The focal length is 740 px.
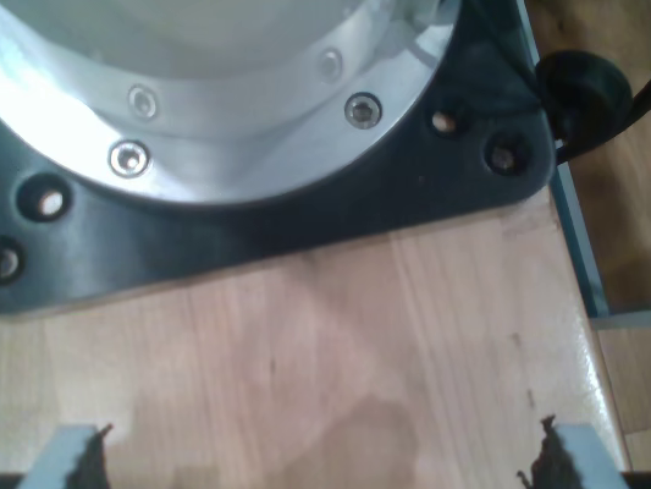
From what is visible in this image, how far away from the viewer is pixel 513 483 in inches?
7.05

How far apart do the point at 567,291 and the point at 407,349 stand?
0.141 feet

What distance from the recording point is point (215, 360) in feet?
0.589

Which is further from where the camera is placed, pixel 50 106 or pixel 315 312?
pixel 315 312

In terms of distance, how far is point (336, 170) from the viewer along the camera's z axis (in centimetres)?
16.4

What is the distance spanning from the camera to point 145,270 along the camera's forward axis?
0.177m

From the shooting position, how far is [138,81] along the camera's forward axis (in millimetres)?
106

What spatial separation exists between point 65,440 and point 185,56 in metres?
0.063

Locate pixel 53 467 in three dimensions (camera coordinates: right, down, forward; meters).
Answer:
(-0.041, 0.033, 0.113)

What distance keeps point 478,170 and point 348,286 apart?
43 millimetres

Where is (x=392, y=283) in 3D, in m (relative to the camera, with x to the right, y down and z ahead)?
(0.017, 0.010, 0.184)

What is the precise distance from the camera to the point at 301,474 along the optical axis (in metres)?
0.177

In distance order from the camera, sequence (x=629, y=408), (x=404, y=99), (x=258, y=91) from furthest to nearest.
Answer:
(x=629, y=408)
(x=404, y=99)
(x=258, y=91)

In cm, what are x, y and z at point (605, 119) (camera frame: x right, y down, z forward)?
(7.0, -3.1, 18.7)

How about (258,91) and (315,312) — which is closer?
(258,91)

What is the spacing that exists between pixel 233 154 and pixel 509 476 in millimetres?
102

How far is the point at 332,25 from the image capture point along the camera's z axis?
4.09 inches

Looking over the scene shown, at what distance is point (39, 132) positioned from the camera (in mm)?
165

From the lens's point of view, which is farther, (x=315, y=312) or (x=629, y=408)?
(x=629, y=408)

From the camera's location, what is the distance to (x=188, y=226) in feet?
0.534

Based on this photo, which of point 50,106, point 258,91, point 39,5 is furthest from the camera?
point 50,106

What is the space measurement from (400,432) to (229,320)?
0.049 meters
